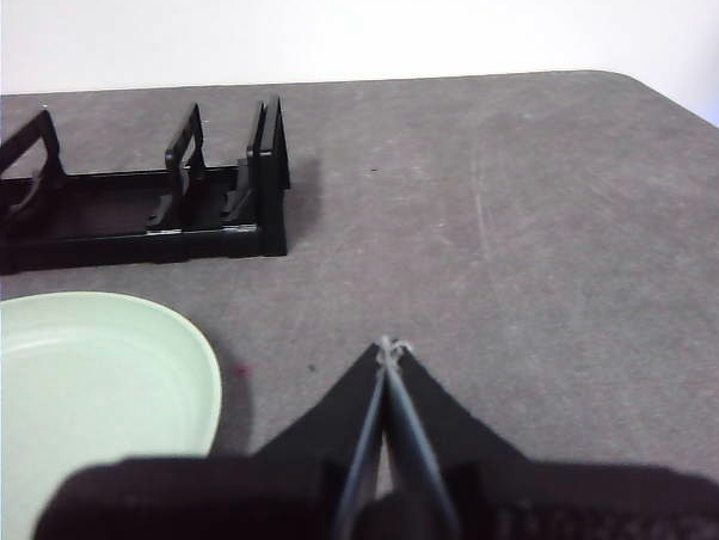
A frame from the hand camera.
the green plate at column 97, row 397 axial distance ahead of gripper ... 11.5 cm
the green plate at column 97, row 397 lateral displacement from the fingertips ... left 14.9 cm
wrist cam up-down from the tool axis to the green plate at column 97, row 397 ... down 9.6 cm
